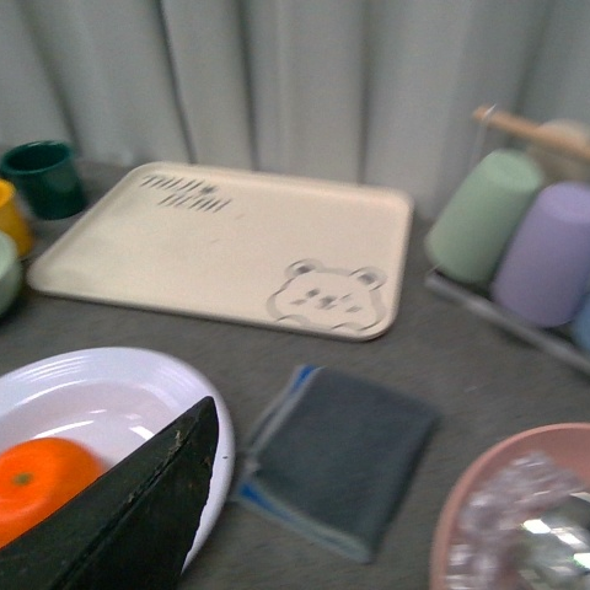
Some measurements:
1. In the gripper frame, how far must I translate up or down so I'm aligned with the pink bowl at (553, 518)?
17.2 centimetres down relative to the gripper axis.
2. how far from the plate at (137, 393) are the gripper tips right now
Looks like 34.7 centimetres.
3. How far must you still advance to be level with the pink bowl at (553, 518)?
Looks like 9.9 centimetres.
